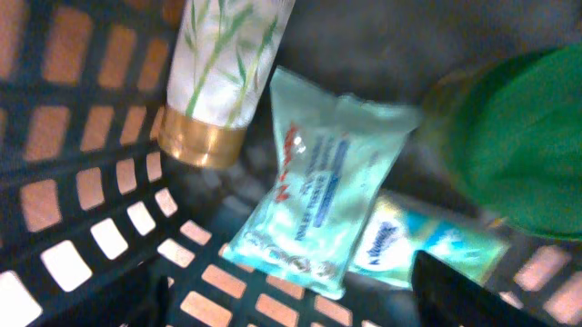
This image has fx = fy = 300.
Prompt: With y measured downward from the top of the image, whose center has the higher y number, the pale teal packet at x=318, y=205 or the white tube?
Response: The pale teal packet

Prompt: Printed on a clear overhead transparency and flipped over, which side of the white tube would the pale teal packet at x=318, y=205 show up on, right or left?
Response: Left

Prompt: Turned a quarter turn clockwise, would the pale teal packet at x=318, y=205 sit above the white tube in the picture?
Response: No

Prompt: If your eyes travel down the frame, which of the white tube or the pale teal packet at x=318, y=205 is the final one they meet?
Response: The pale teal packet

